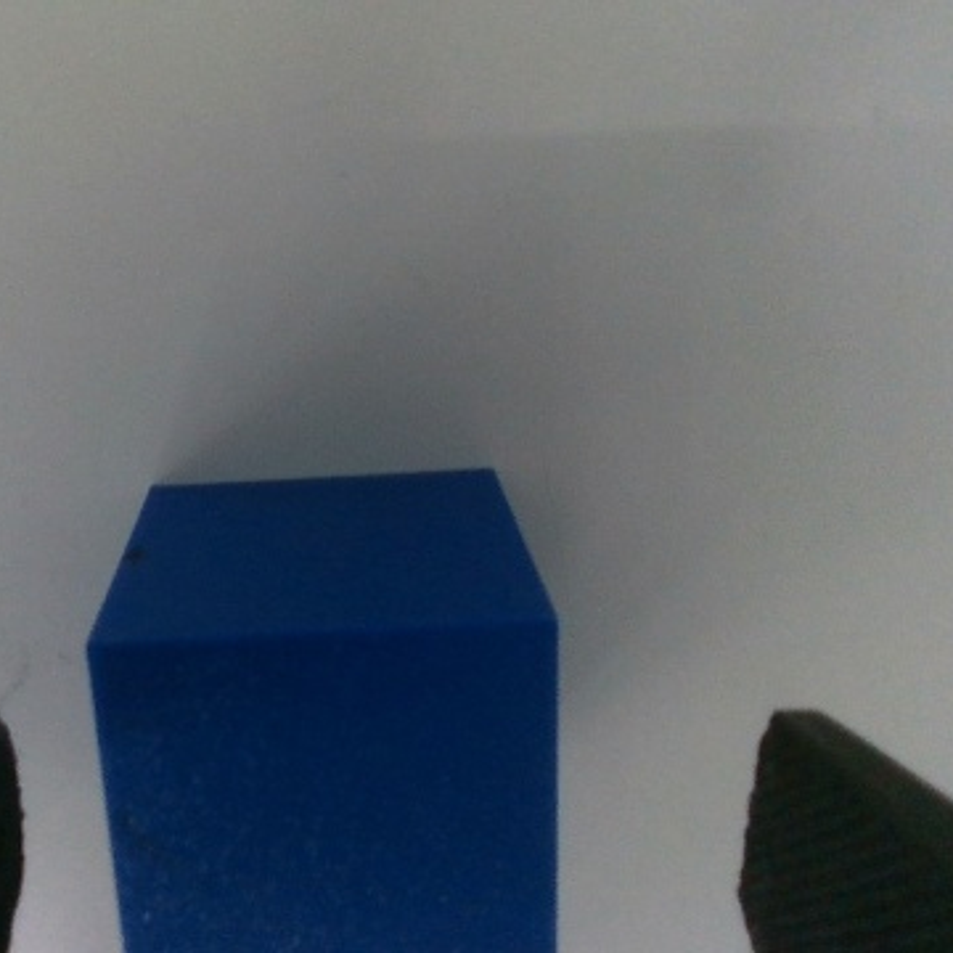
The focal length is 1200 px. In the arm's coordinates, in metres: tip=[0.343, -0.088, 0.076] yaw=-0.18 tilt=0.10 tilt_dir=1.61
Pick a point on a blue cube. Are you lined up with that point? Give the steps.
Blue cube: at (329, 702)
Going straight down, the gripper lands at: (385, 707)
Offset right in the image ≈ -0.006 m
Offset up in the image ≈ 0.000 m
Image right, in the arm's axes = (cos(yaw), sin(yaw)) = (cos(-0.18), sin(-0.18)) = (0.984, -0.179)
Image up, in the arm's axes = (-sin(yaw), cos(yaw)) = (0.179, 0.984)
Move = offset right × image right + offset up × image up = -0.006 × (0.984, -0.179) + 0.000 × (0.179, 0.984) = (-0.006, 0.001) m
New position = tip + move = (0.343, -0.088) + (-0.006, 0.001) = (0.337, -0.087) m
Length of the move = √((-0.006)² + 0.001²) = 0.006 m
Lined up (within 0.02 m)? 0.006 < 0.02, so yes
